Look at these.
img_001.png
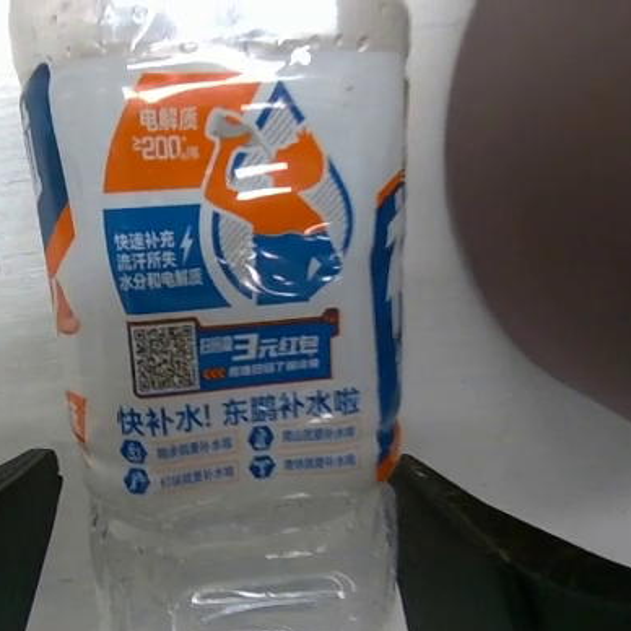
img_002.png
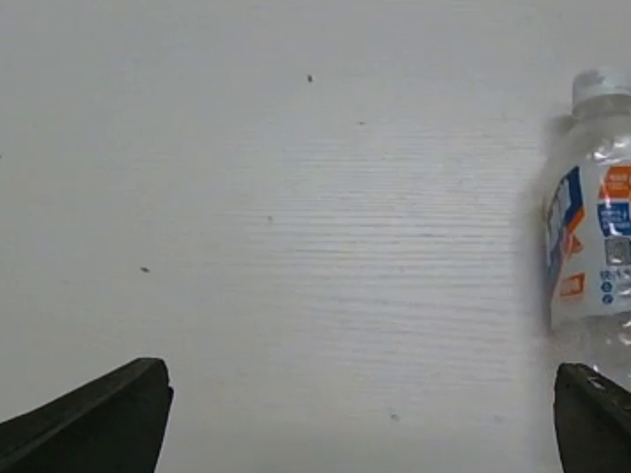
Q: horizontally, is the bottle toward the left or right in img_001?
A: left
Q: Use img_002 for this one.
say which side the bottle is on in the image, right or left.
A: right
